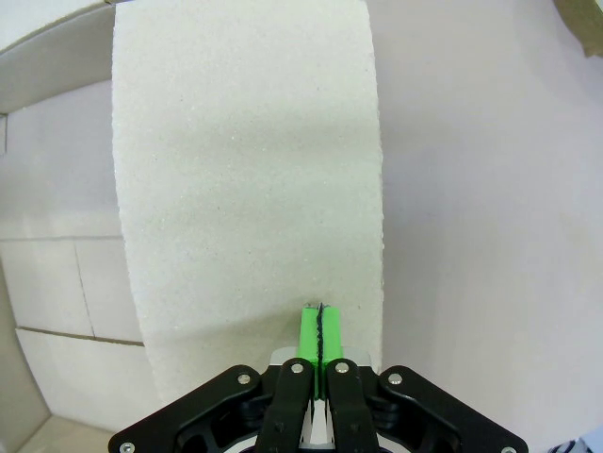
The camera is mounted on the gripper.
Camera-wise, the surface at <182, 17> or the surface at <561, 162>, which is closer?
The surface at <182, 17>.
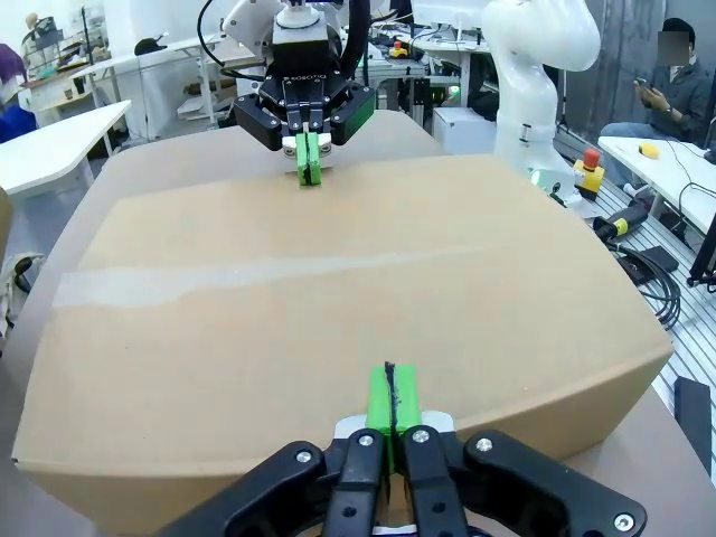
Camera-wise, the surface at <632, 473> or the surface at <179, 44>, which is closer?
The surface at <632, 473>.
